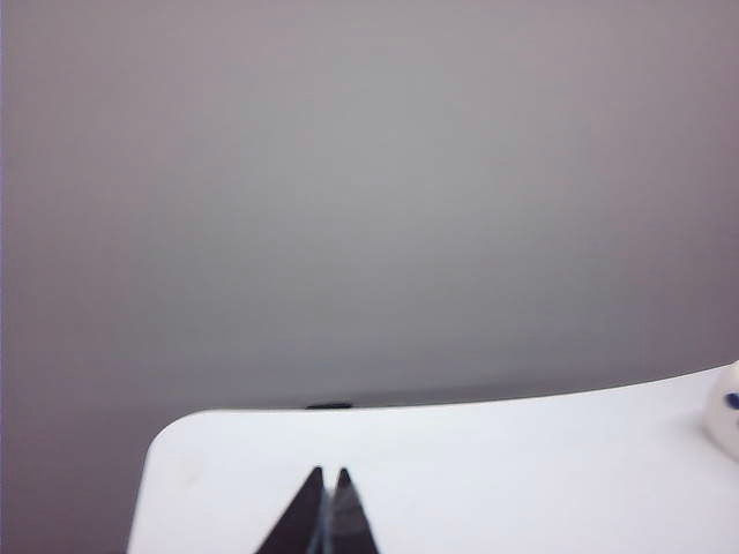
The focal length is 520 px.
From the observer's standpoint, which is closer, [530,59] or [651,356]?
[530,59]

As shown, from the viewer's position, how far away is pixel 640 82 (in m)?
0.787

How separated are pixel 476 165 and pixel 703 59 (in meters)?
0.376

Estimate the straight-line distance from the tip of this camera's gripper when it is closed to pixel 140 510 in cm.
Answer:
37.5

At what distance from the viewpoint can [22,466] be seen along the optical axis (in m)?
0.881

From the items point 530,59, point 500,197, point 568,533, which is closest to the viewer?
point 568,533

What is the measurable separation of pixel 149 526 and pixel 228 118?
50.3 cm

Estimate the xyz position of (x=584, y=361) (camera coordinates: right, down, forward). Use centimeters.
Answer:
(39.1, 15.9, 100.2)

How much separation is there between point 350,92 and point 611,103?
1.300 ft

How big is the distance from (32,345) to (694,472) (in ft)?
2.830

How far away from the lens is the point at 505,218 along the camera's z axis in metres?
0.841

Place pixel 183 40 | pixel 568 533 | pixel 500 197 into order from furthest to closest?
pixel 500 197 > pixel 183 40 > pixel 568 533

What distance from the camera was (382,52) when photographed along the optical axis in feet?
2.287

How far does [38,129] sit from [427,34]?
51.2 centimetres

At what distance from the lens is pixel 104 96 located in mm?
658

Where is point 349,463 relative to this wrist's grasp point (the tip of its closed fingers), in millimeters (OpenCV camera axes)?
(-17, 124, 365)

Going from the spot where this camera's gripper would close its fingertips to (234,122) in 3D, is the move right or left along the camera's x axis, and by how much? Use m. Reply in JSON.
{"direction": "left", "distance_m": 0.183}

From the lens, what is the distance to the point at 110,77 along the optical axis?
2.131 feet

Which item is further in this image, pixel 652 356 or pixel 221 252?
pixel 652 356

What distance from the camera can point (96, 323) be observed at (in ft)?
2.588

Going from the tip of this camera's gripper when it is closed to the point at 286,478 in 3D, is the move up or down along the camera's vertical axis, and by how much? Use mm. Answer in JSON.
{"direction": "down", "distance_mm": 130}

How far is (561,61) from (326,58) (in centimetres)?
33.6

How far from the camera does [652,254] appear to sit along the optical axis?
3.030 ft

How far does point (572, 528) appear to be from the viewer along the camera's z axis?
16.36 inches

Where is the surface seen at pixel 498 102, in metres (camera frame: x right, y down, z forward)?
(0.171, -0.254, 0.758)

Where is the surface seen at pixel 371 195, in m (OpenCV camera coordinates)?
(-0.012, -0.124, 0.782)

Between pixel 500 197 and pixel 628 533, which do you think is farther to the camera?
pixel 500 197
